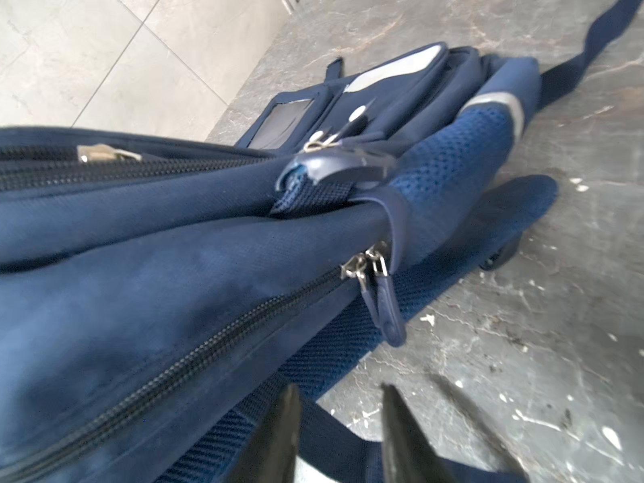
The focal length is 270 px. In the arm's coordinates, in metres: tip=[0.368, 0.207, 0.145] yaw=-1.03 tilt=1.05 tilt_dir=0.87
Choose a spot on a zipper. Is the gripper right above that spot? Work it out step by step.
Zipper: pixel (45, 166)
Spot straight below the gripper: (435, 398)
Offset right in the image ≈ -0.055 m
Offset up in the image ≈ 0.055 m
Image right, in the arm's axes = (cos(yaw), sin(yaw)) = (cos(-1.03), sin(-1.03)) = (0.515, -0.857)
Image up, in the arm's axes = (-sin(yaw), cos(yaw)) = (0.857, 0.515)
Move = offset right * image right + offset up * image up = -0.055 * (0.515, -0.857) + 0.055 * (0.857, 0.515) = (0.019, 0.075) m
Goal = tip + move = (0.368, 0.207) + (0.019, 0.075) = (0.387, 0.282) m
Distance to move = sqrt(0.019^2 + 0.075^2) = 0.077 m
Lined up (within 0.02 m)? 0.077 >= 0.02, so no
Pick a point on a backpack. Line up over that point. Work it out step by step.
Backpack: pixel (184, 275)
Spot straight below the gripper: (435, 398)
Offset right in the image ≈ -0.025 m
Offset up in the image ≈ 0.029 m
Image right, in the arm's axes = (cos(yaw), sin(yaw)) = (cos(-1.03), sin(-1.03)) = (0.515, -0.857)
Image up, in the arm's axes = (-sin(yaw), cos(yaw)) = (0.857, 0.515)
Move = offset right * image right + offset up * image up = -0.025 * (0.515, -0.857) + 0.029 * (0.857, 0.515) = (0.012, 0.036) m
Goal = tip + move = (0.368, 0.207) + (0.012, 0.036) = (0.380, 0.243) m
Distance to move = sqrt(0.012^2 + 0.036^2) = 0.038 m
Already lined up (within 0.02 m)? 0.038 >= 0.02, so no
